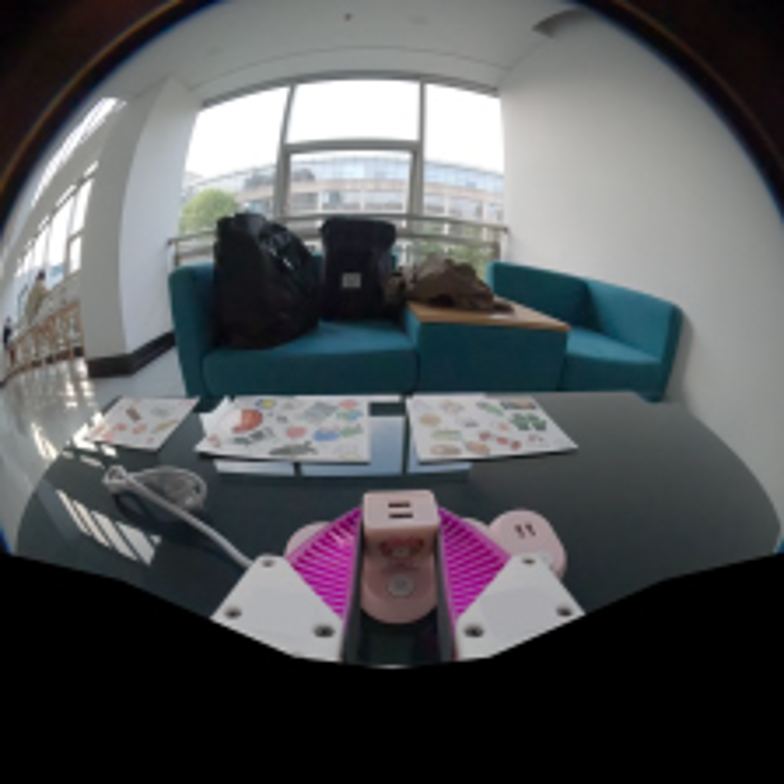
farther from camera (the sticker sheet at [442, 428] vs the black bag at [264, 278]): the black bag
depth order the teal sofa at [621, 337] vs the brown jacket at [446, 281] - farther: the teal sofa
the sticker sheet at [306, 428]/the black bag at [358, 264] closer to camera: the sticker sheet
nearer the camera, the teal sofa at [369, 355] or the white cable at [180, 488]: the white cable
